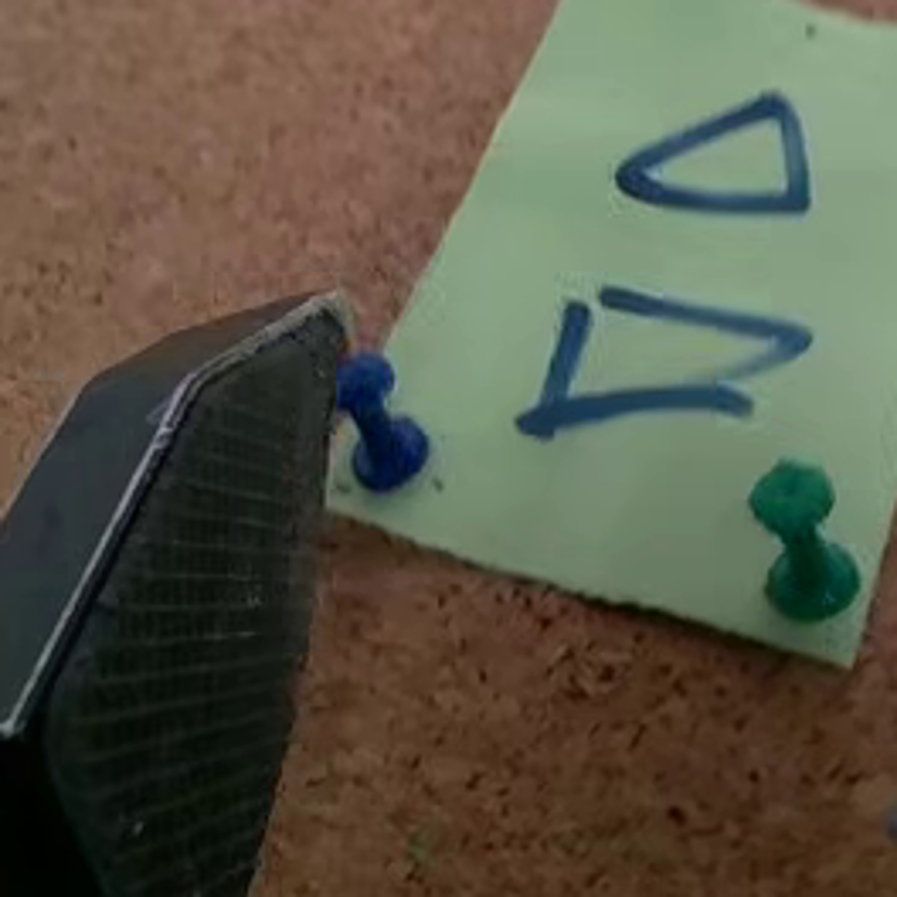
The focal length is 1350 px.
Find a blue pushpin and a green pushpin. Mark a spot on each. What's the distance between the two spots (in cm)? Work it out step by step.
Blue pushpin: pixel (385, 429), depth ≈ 12.0 cm
Green pushpin: pixel (800, 541), depth ≈ 11.1 cm
Difference in the image plane ≈ 3.7 cm
Depth difference = 12.0 - 11.1 = 0.9 cm
Total distance = sqrt(difference in the image plane^2 + depth difference^2) = sqrt(3.7^2 + 0.9^2) = 3.8 cm
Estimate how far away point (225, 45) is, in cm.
16.9
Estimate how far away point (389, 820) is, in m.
0.105
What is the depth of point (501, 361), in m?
0.131
